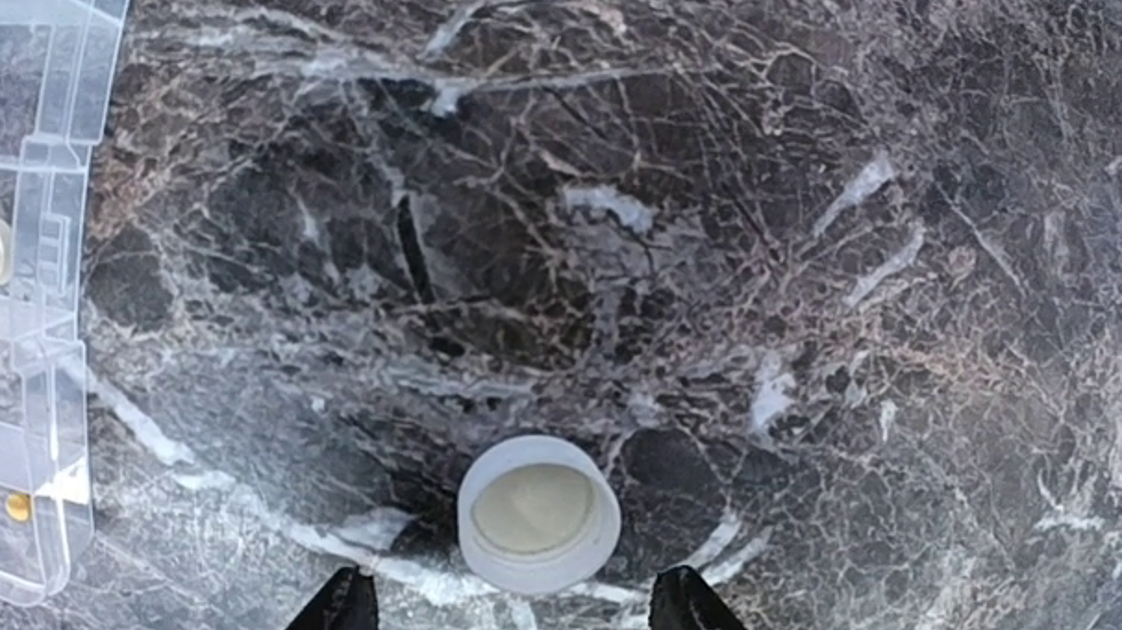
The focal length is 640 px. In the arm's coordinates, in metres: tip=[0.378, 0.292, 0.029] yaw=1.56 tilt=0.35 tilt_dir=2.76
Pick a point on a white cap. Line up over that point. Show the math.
White cap: at (539, 508)
Going straight down, the gripper lands at: (508, 573)
Gap right in the image: about 0.006 m
Gap up in the image: about 0.011 m
Image right, in the arm's axes = (cos(yaw), sin(yaw)) = (cos(1.56), sin(1.56)) = (0.011, 1.000)
Image up, in the arm's axes = (-sin(yaw), cos(yaw)) = (-1.000, 0.011)
Move = gap right * image right + gap up * image up = 0.006 * (0.011, 1.000) + 0.011 * (-1.000, 0.011) = (-0.011, 0.006) m
New position = tip + move = (0.378, 0.292) + (-0.011, 0.006) = (0.367, 0.298) m
Distance to move = sqrt((-0.011)^2 + 0.006^2) = 0.013 m
Lined up to begin with (within 0.02 m)? 0.013 < 0.02, so yes
